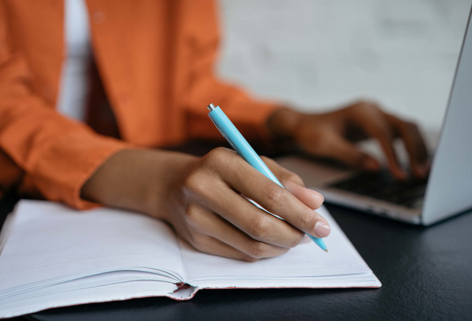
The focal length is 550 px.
Find the true width of the blue ballpoint pen at pixel [244, 151]. I need it in cm. A rough figure will do.
Approximately 1cm
The blue ballpoint pen at pixel [244, 151], length end to end (cm)? A rough figure will do.
Approximately 13cm
